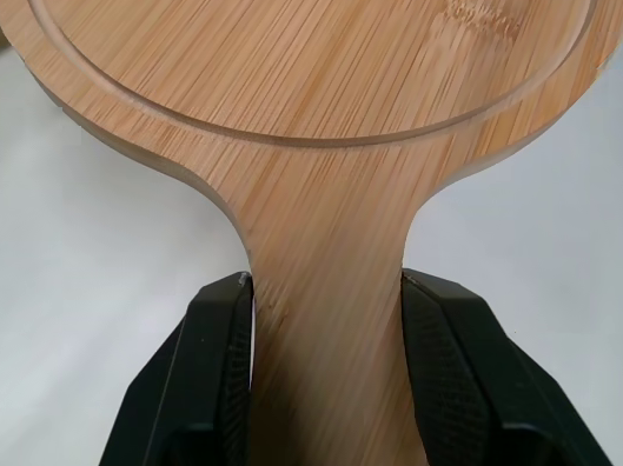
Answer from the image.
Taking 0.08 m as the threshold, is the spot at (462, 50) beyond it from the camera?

Yes

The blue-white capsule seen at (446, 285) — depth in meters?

Blue-white capsule not visible

